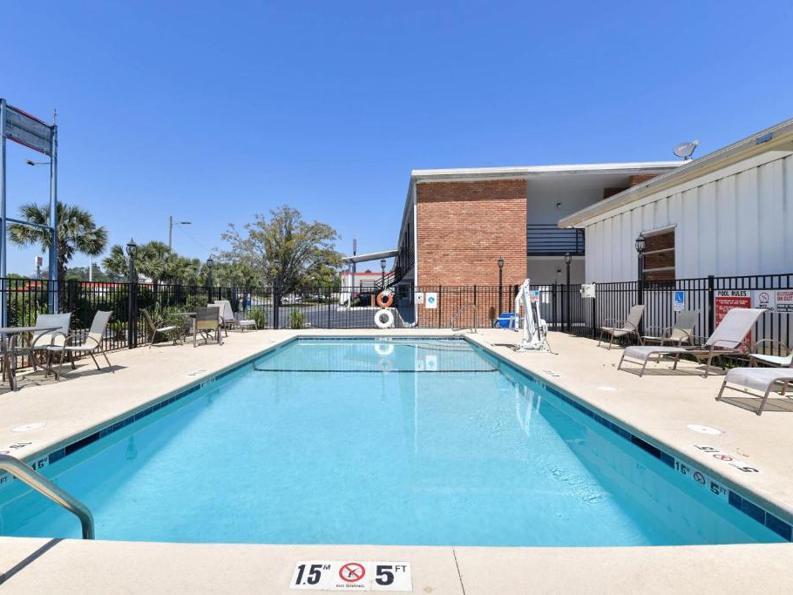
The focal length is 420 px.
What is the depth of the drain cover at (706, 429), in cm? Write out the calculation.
Edges: (686, 426), (722, 433)
True size ≈ 30.7 cm
Apparent size = √((722 − 686)² + (433 − 426)²) = 37 px
Distance = focal length × true size ÷ apparent size = 420 × 30.7 ÷ 37 = 348.5 cm
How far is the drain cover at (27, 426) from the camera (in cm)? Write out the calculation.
Edges: (11, 430), (46, 424)
True size ≈ 30.6 cm
Apparent size = √((46 − 11)² + (430 − 424)²) = 36 px
Distance = focal length × true size ÷ apparent size = 420 × 30.6 ÷ 36 = 357.0 cm
